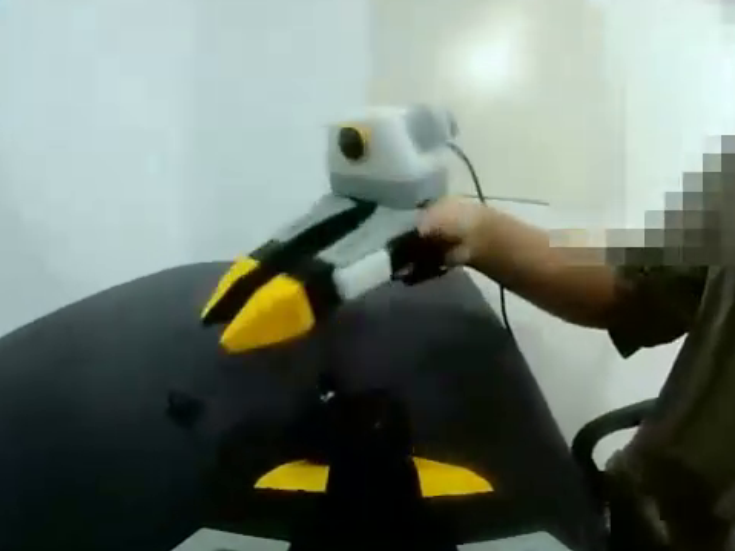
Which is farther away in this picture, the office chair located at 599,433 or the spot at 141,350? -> The office chair located at 599,433.
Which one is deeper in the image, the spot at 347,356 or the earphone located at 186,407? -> The more distant is the spot at 347,356.
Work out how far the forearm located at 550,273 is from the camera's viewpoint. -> The forearm located at 550,273 sits about 0.260 m away.
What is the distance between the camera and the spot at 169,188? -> That's 0.712 m.
